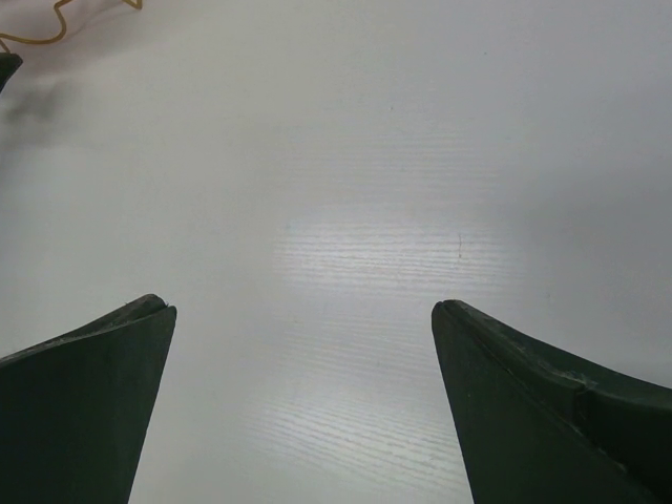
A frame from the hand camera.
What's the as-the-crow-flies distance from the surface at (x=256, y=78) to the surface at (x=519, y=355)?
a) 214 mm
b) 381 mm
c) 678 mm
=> b
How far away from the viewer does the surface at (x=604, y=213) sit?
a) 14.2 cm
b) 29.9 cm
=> b
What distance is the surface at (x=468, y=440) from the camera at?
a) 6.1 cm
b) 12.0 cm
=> b
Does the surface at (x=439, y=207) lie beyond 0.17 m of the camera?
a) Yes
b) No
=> a
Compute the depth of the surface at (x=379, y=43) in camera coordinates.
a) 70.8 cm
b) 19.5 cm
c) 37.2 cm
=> c
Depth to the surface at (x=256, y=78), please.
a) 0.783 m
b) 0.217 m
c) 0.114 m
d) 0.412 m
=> d
